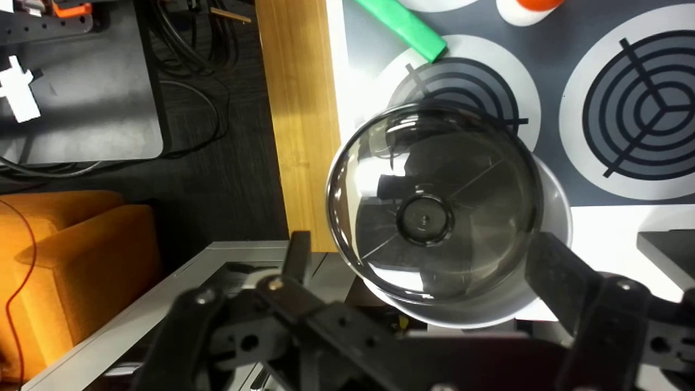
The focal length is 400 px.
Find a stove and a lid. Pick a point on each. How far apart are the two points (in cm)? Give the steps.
Stove: at (582, 77), depth ≈ 24.7 cm
Lid: at (435, 200), depth ≈ 20.0 cm
Difference in the image plane ≈ 12.7 cm
Depth difference = 24.7 − 20.0 = 4.7 cm
Total distance = √(difference in the image plane² + depth difference²) = √(12.7² + 4.7²) = 13.5 cm
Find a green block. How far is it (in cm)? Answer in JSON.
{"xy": [411, 27], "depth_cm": 23.7}
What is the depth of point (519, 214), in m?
0.206
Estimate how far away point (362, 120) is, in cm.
27.9
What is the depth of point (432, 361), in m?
0.076
